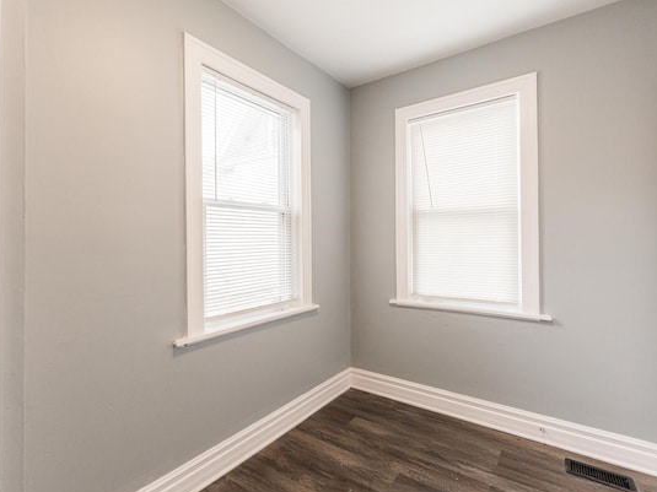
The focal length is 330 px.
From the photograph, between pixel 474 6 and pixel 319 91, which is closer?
pixel 474 6

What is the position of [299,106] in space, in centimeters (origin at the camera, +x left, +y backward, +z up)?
(21, -241, 103)

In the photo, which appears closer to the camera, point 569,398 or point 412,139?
point 569,398

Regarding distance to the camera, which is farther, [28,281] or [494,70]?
[494,70]

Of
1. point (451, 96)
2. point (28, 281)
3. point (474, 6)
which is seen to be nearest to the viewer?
point (28, 281)

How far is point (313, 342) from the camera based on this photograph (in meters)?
2.57

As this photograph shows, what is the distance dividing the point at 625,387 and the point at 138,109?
9.78 ft

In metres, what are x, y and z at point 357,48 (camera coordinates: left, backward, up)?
(-0.21, -2.35, 1.42)

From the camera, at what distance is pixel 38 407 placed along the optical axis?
1290mm

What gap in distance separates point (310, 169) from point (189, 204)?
3.37 ft

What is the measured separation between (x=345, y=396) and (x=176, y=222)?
1948 mm

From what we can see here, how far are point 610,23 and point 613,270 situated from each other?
144 cm

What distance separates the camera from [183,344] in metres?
1.71

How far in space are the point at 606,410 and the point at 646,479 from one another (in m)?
0.34

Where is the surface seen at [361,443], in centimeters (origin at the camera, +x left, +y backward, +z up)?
(-21, -211, -125)

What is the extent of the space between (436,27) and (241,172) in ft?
5.14

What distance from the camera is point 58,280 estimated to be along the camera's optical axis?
1334 mm

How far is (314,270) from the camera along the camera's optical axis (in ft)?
8.46

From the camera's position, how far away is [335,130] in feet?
9.14

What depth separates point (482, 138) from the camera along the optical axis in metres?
2.32

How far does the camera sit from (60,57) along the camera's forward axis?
1.34 meters

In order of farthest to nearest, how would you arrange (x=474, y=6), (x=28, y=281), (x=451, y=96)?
1. (x=451, y=96)
2. (x=474, y=6)
3. (x=28, y=281)

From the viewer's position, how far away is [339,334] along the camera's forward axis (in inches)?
112
